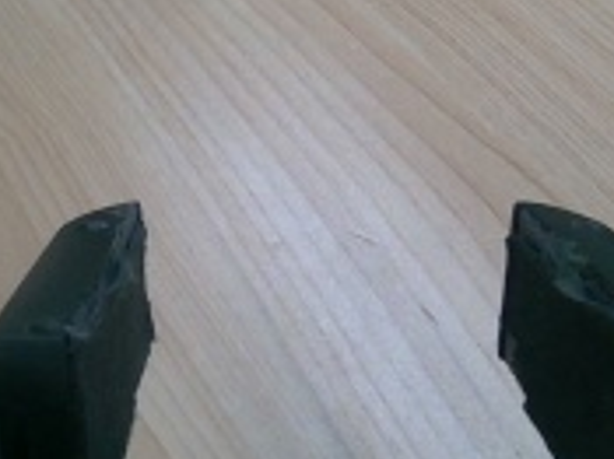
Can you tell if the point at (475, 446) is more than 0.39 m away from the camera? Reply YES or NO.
NO
